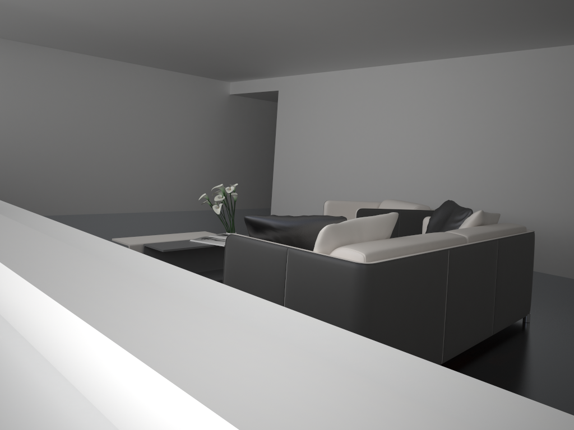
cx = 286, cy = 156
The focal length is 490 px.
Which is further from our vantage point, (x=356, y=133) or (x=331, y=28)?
(x=356, y=133)

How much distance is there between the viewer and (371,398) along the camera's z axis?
31 cm

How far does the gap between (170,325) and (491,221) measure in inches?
140

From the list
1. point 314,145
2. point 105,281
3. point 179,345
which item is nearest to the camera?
point 179,345

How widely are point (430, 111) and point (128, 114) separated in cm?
484

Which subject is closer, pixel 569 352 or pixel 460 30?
pixel 569 352

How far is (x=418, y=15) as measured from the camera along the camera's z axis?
463 cm

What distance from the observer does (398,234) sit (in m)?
4.74

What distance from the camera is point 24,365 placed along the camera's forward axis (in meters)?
0.46

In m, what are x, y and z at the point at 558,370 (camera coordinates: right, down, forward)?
(1.50, 1.19, 2.73)

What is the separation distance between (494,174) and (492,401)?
19.3ft

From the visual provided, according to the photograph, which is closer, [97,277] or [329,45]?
[97,277]

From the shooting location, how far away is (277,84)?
28.5ft

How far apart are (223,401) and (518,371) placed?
9.54ft

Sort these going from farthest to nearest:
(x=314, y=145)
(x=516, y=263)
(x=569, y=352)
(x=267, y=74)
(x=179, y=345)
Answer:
1. (x=267, y=74)
2. (x=314, y=145)
3. (x=516, y=263)
4. (x=569, y=352)
5. (x=179, y=345)

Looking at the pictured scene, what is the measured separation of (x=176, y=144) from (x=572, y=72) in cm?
622

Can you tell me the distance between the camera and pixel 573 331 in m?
3.44

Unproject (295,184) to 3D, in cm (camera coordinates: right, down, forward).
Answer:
(14, 48, 824)

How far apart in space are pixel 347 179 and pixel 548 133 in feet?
9.44

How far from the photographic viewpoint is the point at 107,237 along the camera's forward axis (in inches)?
232

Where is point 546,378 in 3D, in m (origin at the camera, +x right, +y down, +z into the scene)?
(1.38, 1.18, 2.62)

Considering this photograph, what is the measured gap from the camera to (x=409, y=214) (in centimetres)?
478

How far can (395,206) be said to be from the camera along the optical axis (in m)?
5.16
